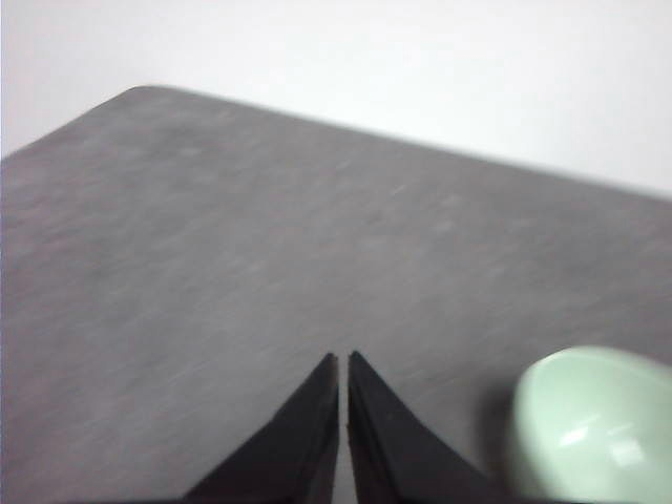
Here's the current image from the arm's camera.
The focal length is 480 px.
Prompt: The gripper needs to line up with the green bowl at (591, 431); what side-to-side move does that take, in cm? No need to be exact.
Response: right: 15 cm

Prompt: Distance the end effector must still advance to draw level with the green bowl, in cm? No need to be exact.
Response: 13 cm

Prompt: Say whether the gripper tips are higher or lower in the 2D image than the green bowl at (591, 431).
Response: higher

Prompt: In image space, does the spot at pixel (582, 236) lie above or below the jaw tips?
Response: above

